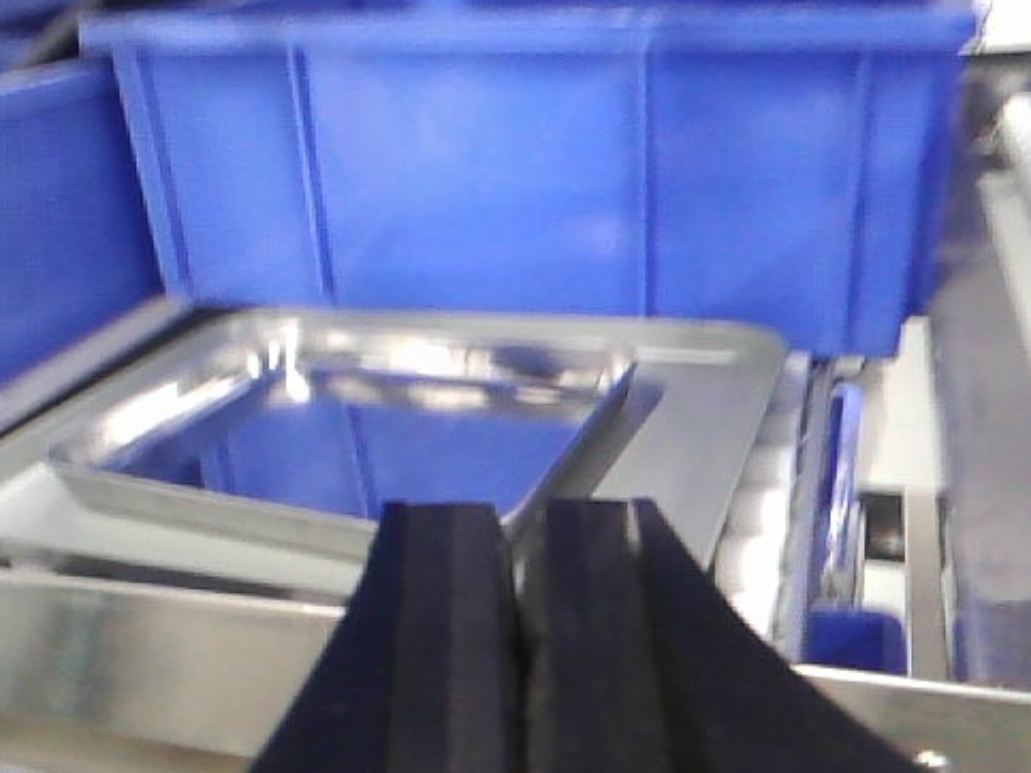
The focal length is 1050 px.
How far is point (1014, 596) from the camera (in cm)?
31.7
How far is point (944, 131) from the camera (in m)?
0.499
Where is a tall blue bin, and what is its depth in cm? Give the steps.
Location: (694, 144)
Edges: (138, 165), (945, 158)
Size in the image = √((945 − 138)² + (165 − 158)²) = 807 px
Physical size ≈ 43.1 cm
Depth = focal length × physical size / size in the image = 1050 × 43.1 / 807 = 56.1 cm
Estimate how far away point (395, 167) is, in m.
0.565
